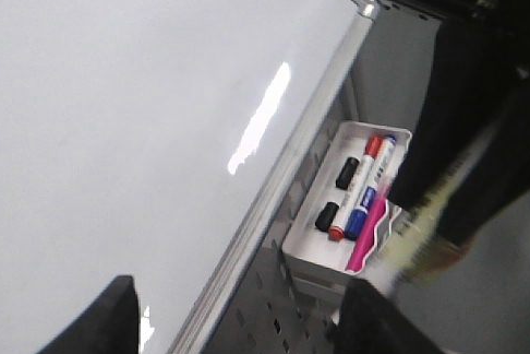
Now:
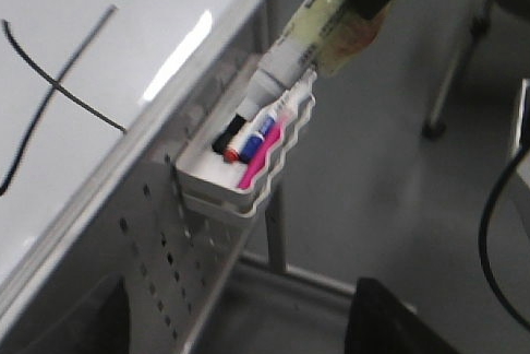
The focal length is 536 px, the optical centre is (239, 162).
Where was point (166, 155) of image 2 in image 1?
[272, 240]
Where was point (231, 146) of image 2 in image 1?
[335, 224]
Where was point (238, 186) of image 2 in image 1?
[347, 267]
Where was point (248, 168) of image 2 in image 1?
[355, 246]
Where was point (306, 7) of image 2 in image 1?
moved
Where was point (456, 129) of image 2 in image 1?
out of view
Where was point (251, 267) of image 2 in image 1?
hidden
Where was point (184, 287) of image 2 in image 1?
out of view
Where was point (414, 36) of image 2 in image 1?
hidden
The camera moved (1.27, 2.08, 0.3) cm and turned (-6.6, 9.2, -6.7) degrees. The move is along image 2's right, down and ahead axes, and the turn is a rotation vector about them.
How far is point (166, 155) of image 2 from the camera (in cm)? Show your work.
Match in image 1: (272, 240)
Lens distortion: small
Corrected for the turn = (272, 240) rotated by (6.6, -9.2, 6.7) degrees = (180, 176)
Shift in y = 176 - 155 = 21 px
Pixels from centre = 176 - 162 = 14 px
Depth = (focal length * move down - pixels from centre * move ahead) / shift = (536 * 2.08 - 14 * 0.3) / 21 = (1114.88 - 4.2) / 21 = 1110.68 / 21 = 52.9 cm
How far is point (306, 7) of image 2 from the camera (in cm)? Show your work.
Match in image 1: it moved, so can't triangulate
Estimated depth ~ 19.2 cm
